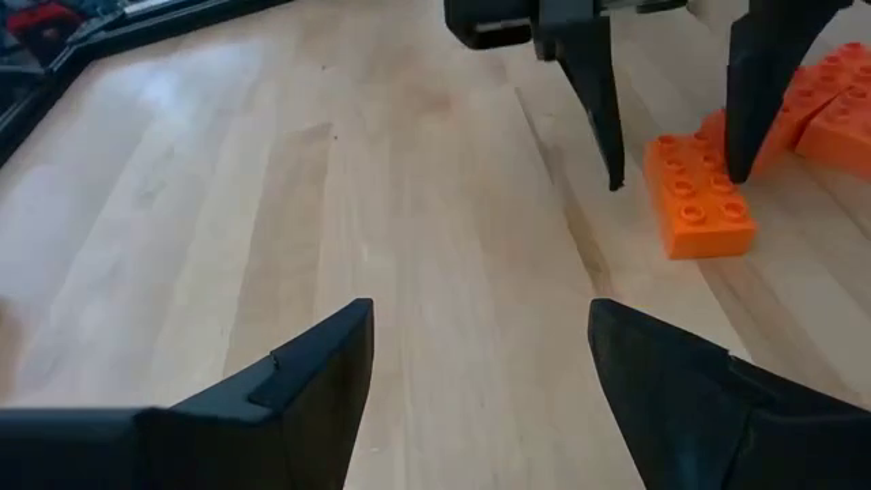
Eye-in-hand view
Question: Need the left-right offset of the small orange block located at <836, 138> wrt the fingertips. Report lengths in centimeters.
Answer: My estimate is 17.7 centimeters right.

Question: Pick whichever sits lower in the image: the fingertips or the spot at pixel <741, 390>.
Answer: In the image, the spot at pixel <741, 390> appears lower than the fingertips.

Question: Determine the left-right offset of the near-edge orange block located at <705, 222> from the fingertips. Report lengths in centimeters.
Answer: Approximately 10.6 centimeters right.

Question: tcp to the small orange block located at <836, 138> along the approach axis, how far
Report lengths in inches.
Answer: 4.6 inches.

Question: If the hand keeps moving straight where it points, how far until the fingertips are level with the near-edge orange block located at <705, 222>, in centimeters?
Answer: Around 8.8 centimeters forward.

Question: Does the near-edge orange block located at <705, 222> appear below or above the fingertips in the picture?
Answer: The near-edge orange block located at <705, 222> appears above the fingertips in the picture.

